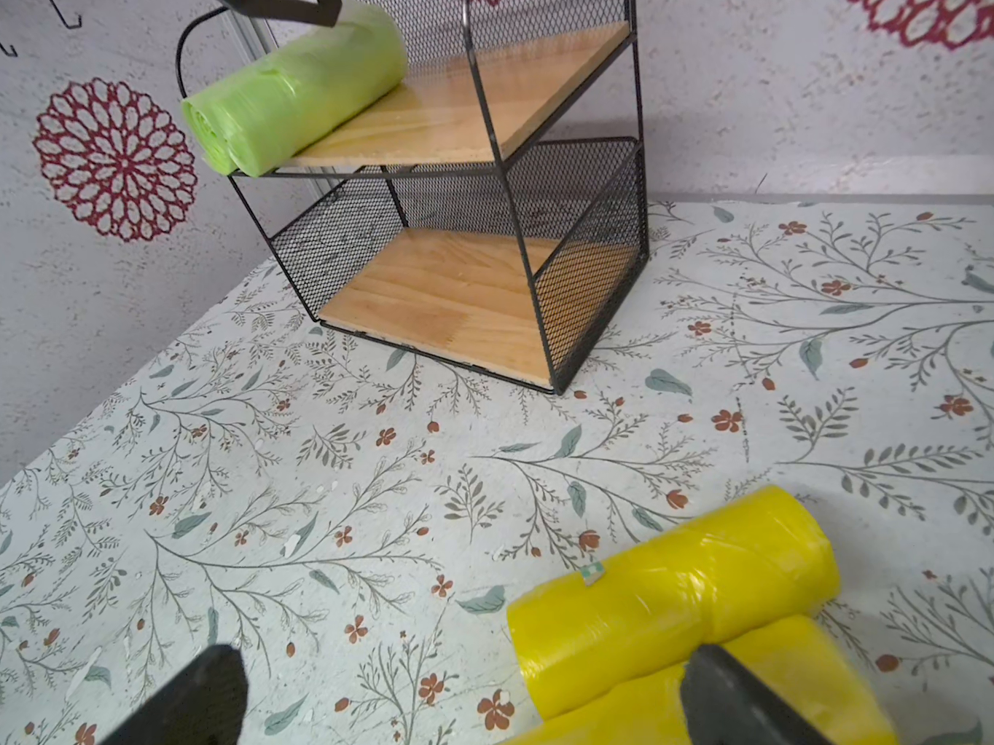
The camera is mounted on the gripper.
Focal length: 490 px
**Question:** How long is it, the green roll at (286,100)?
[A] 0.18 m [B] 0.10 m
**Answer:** A

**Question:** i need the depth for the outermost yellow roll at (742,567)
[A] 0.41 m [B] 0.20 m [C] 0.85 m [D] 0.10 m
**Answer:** B

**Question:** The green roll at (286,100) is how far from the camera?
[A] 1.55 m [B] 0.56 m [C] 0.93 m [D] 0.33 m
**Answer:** D

